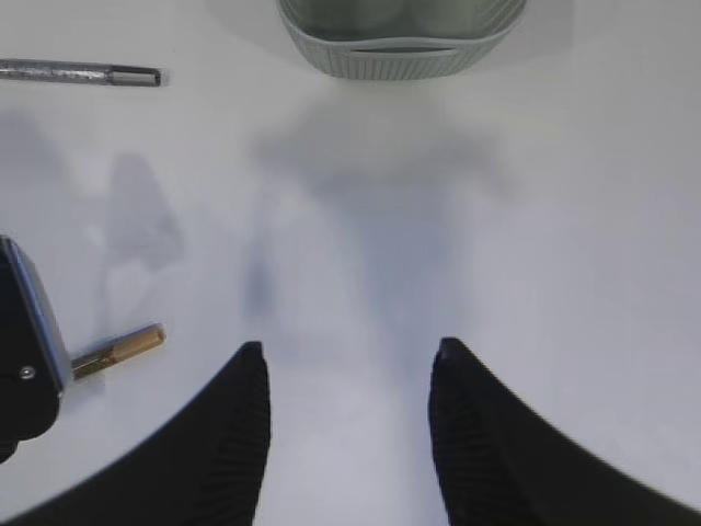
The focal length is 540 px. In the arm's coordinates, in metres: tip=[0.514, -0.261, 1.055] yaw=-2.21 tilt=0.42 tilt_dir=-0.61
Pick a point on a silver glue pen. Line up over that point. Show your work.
Silver glue pen: pixel (13, 68)
Spot straight below the gripper: (344, 273)
Offset right in the picture ~ -0.236 m
Offset up in the picture ~ 0.146 m
Picture right, in the arm's axes = (cos(yaw), sin(yaw)) = (cos(-2.21), sin(-2.21)) = (-0.597, -0.803)
Picture up, in the arm's axes = (-sin(yaw), cos(yaw)) = (0.803, -0.597)
Move = offset right * picture right + offset up * picture up = -0.236 * (-0.597, -0.803) + 0.146 * (0.803, -0.597) = (0.258, 0.102) m
Target = tip + move = (0.514, -0.261) + (0.258, 0.102) = (0.772, -0.159) m
Length of the move = sqrt(0.258**2 + 0.102**2) = 0.277 m
Lined up before moving (within 0.02 m)? 0.277 >= 0.02, so no
